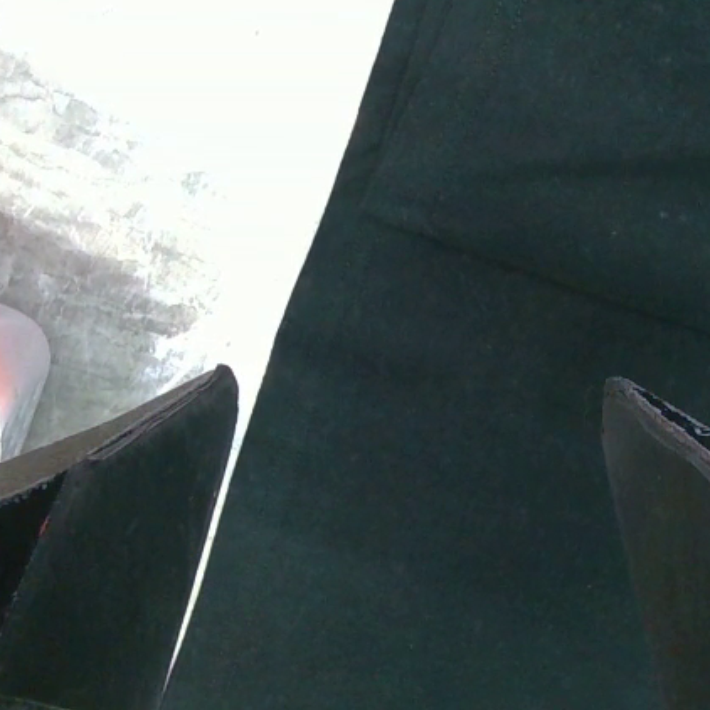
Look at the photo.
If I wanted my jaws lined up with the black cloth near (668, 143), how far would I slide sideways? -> I need to move sideways to line up with the black cloth near (668, 143), and the move is 8.2 centimeters right.
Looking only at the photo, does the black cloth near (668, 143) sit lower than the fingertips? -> No.
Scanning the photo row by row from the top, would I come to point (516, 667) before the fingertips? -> No.
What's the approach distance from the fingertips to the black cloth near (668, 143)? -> Along where the gripper points, the separation between its tips and the black cloth near (668, 143) is 10.9 centimeters.
